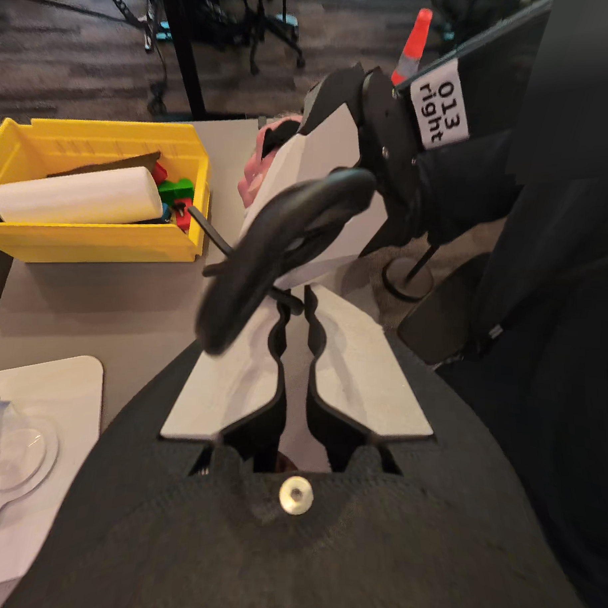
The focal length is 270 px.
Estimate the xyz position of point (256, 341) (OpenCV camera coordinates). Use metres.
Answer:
(-0.016, 0.013, 0.090)

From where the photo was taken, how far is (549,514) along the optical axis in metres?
0.28

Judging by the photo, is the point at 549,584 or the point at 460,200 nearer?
the point at 549,584

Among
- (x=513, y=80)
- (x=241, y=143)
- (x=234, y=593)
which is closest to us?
(x=234, y=593)

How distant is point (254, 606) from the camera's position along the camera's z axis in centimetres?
3.7

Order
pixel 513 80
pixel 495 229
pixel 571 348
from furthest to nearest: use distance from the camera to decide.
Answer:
pixel 495 229 → pixel 571 348 → pixel 513 80

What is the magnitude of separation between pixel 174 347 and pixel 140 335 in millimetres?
54

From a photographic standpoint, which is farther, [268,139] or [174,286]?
[174,286]

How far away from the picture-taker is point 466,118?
6.14 inches

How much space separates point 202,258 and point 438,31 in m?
3.42

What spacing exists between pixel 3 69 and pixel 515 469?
3.16m

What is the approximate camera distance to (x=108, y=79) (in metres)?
1.81

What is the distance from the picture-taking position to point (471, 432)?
6.3 centimetres

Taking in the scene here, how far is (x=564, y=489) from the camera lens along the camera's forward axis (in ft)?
0.88

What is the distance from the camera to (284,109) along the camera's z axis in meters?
1.85

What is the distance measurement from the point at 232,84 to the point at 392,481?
251.3cm

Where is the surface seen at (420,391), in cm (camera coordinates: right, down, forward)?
(3.2, 2.4, 7.3)

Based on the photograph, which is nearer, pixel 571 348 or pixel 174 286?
pixel 571 348

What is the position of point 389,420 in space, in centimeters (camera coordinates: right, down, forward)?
(2.1, 2.9, 6.6)

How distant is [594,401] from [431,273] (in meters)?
1.16

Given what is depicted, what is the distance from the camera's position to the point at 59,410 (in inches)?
12.99

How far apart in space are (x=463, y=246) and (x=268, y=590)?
1686mm

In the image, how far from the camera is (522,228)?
0.31 metres
